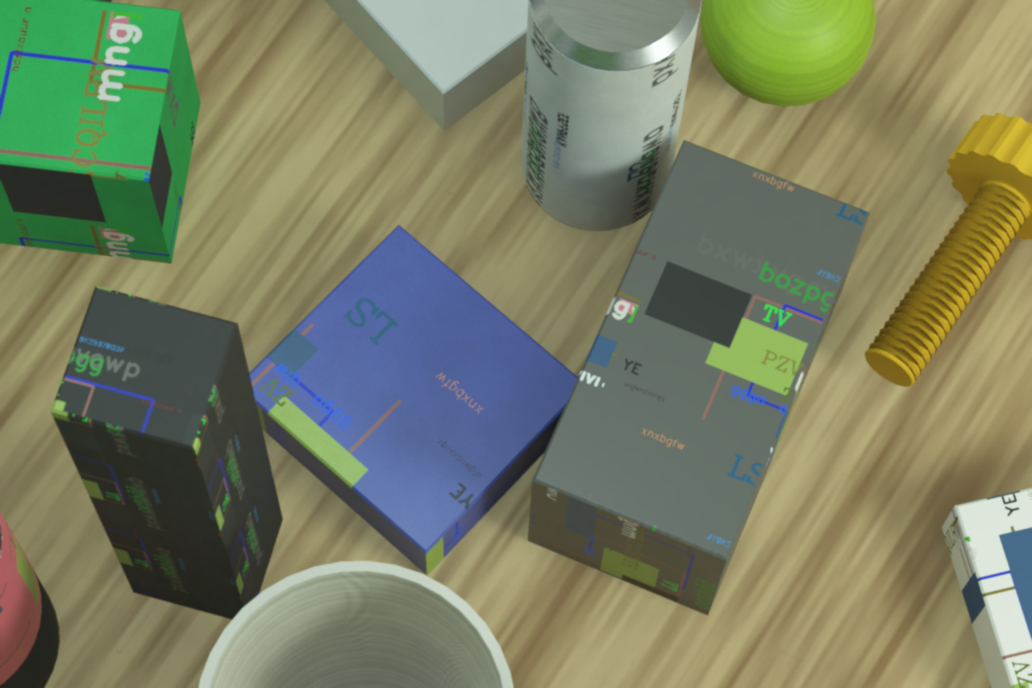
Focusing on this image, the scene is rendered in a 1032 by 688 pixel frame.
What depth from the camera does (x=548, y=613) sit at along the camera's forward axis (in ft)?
2.865

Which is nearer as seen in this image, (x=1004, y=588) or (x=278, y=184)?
(x=1004, y=588)

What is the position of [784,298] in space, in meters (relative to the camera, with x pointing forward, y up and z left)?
(0.840, 0.015, -0.085)

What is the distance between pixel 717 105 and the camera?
939 millimetres

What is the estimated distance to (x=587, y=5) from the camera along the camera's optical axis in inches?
31.58

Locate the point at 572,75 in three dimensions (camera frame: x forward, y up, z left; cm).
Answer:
(81.0, 8.3, -1.7)

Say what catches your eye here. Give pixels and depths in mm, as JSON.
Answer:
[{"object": "can", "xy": [604, 105], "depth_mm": 822}, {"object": "bolt", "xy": [967, 247], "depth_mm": 887}]

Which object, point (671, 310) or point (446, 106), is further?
point (446, 106)

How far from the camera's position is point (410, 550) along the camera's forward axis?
865mm

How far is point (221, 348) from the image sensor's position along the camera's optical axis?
70.6cm

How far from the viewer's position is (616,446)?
32.35 inches

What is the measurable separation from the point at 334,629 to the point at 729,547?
123 millimetres

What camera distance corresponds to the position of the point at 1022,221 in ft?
2.947

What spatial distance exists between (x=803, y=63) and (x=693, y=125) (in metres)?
0.056

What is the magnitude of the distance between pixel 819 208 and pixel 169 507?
0.237 metres

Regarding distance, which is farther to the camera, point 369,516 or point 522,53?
point 522,53

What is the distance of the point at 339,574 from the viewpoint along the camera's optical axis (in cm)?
76.5

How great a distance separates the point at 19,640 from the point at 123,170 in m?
0.154
